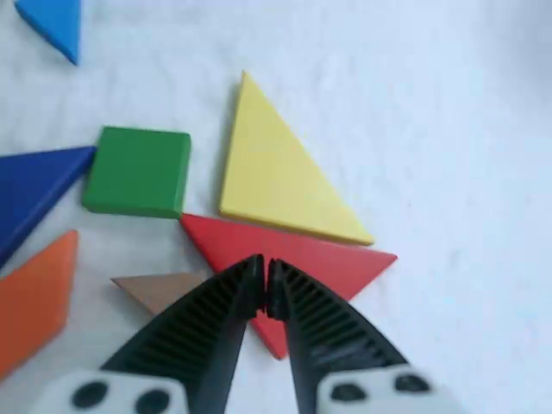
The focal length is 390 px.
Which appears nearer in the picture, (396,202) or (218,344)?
(218,344)

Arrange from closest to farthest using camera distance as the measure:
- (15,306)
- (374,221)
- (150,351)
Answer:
(150,351)
(15,306)
(374,221)

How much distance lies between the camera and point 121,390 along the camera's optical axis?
72 millimetres

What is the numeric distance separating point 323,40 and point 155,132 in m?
0.105

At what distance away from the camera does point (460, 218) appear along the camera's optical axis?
19.8 centimetres

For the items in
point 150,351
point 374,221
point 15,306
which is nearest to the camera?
point 150,351

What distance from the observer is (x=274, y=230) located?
0.172 m

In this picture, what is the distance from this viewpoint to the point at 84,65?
176mm

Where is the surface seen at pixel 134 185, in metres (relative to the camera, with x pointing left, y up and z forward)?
(0.055, 0.007, 0.159)

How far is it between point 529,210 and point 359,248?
105 millimetres

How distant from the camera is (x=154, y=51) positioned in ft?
0.604

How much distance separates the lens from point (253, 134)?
17.9cm

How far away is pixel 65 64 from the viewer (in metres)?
0.174

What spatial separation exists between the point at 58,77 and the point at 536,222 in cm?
24.6

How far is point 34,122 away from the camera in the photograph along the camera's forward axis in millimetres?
165

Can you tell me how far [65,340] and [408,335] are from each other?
5.44 inches

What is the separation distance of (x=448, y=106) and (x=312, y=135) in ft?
0.277

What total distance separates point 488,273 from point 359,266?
69 mm

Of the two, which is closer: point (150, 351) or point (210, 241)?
point (150, 351)

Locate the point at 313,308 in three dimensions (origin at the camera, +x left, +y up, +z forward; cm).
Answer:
(-1.1, -2.7, 9.9)

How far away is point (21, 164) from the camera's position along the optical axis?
15.6 cm

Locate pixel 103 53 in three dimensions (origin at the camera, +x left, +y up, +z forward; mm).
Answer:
(76, 68, 179)

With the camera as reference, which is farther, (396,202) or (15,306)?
(396,202)
